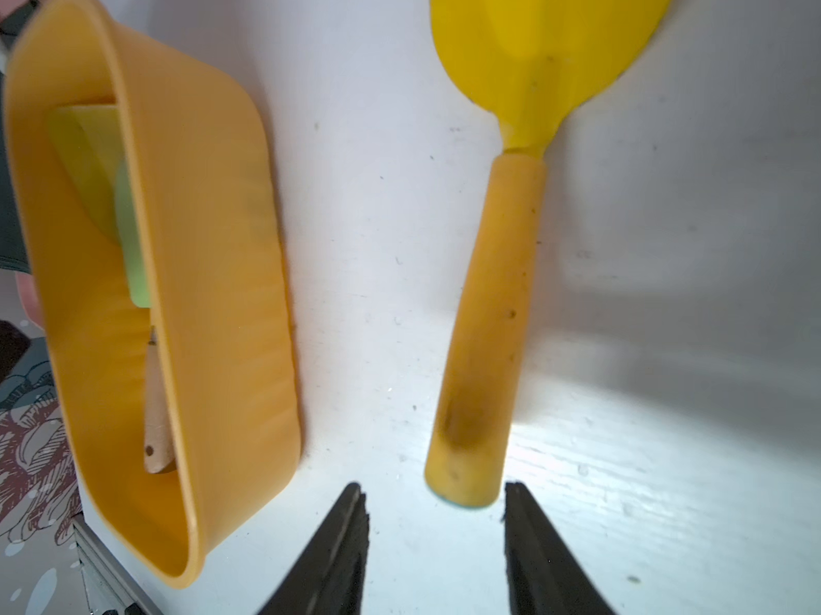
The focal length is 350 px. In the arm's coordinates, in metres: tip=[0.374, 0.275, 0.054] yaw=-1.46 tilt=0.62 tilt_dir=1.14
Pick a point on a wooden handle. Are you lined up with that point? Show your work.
Wooden handle: at (469, 441)
Spot straight below the gripper: (448, 480)
Gap right in the image ≈ 0.005 m
Gap up in the image ≈ 0.011 m
Image right, in the arm's axes = (cos(yaw), sin(yaw)) = (cos(-1.46), sin(-1.46)) = (0.111, -0.994)
Image up, in the arm's axes = (-sin(yaw), cos(yaw)) = (0.994, 0.111)
Move = gap right * image right + gap up * image up = 0.005 * (0.111, -0.994) + 0.011 * (0.994, 0.111) = (0.011, -0.004) m
Goal = tip + move = (0.374, 0.275) + (0.011, -0.004) = (0.385, 0.271) m
Distance to move = sqrt(0.011^2 + (-0.004)^2) = 0.012 m
Lined up (within 0.02 m)? 0.012 < 0.02, so yes
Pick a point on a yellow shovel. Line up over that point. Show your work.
Yellow shovel: at (531, 53)
Spot straight below the gripper: (448, 480)
Gap right in the image ≈ 0.011 m
Gap up in the image ≈ 0.116 m
Image right, in the arm's axes = (cos(yaw), sin(yaw)) = (cos(-1.46), sin(-1.46)) = (0.111, -0.994)
Image up, in the arm's axes = (-sin(yaw), cos(yaw)) = (0.994, 0.111)
Move = gap right * image right + gap up * image up = 0.011 * (0.111, -0.994) + 0.116 * (0.994, 0.111) = (0.117, 0.002) m
Goal = tip + move = (0.374, 0.275) + (0.117, 0.002) = (0.491, 0.277) m
Distance to move = sqrt(0.117^2 + 0.002^2) = 0.117 m
Lined up already (within 0.02 m)? 0.117 >= 0.02, so no
